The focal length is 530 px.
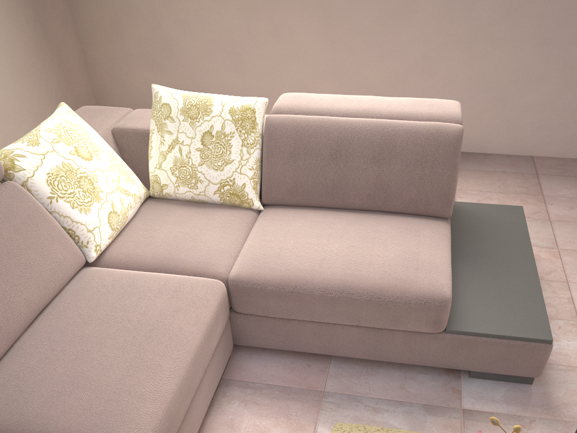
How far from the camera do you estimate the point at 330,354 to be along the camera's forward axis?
1.98 m

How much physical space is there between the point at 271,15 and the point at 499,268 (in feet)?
7.39

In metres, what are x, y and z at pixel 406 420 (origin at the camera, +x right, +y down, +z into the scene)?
(0.41, 0.69, 1.75)

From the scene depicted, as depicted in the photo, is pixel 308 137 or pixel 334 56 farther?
pixel 334 56

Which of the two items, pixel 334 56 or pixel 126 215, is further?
pixel 334 56

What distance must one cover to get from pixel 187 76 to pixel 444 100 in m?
2.08

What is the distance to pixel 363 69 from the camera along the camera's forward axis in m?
3.68

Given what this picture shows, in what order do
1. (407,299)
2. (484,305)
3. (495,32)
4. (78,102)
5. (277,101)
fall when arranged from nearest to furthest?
(407,299) → (484,305) → (277,101) → (495,32) → (78,102)

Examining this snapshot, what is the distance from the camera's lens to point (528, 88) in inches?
138

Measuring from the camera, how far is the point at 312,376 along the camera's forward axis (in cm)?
196

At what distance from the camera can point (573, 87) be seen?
3.44 m

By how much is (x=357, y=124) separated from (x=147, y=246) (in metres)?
0.94

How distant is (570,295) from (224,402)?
1.61 meters

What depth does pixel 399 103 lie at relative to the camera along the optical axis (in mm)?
2387

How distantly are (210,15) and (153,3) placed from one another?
0.36m

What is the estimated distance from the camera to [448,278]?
1.85 meters

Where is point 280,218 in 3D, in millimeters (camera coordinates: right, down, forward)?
(-32, 10, 2223)

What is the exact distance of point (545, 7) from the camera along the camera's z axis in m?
3.31

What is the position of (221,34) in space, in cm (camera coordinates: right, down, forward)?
(-41, -110, 378)

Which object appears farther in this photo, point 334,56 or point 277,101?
point 334,56

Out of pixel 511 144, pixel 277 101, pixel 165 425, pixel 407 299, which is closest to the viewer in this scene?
pixel 165 425

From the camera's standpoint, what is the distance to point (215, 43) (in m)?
3.81

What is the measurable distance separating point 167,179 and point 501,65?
223cm
